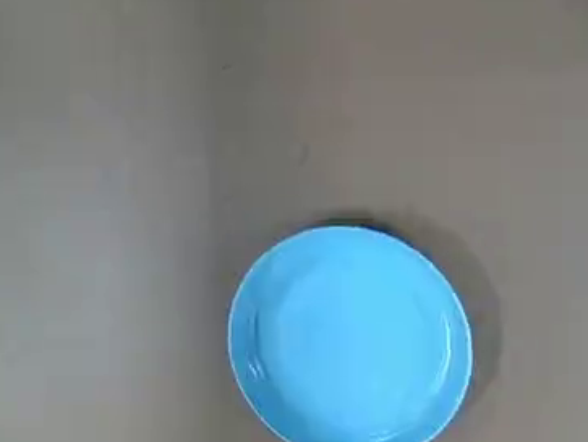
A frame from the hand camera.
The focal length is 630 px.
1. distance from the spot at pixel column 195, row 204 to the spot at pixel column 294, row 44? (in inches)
Estimated: 6.2 inches.
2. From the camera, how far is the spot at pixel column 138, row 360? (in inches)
Estimated at 22.9 inches.
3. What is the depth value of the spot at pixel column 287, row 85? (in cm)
50.7 centimetres.
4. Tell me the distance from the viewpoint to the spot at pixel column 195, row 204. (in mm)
The camera is 545 millimetres from the spot at pixel column 195, row 204.
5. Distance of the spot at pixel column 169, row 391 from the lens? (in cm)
Depth: 57.8 centimetres.
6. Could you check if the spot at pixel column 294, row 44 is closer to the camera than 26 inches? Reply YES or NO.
YES.
